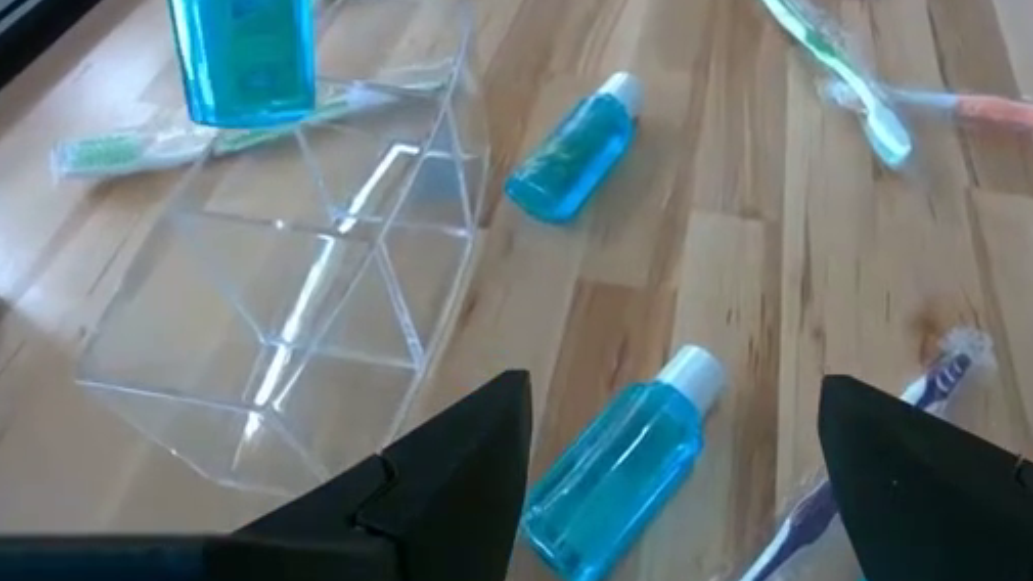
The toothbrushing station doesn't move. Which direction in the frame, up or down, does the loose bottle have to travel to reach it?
Up
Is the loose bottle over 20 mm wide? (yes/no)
Yes
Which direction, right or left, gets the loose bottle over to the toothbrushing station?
Left
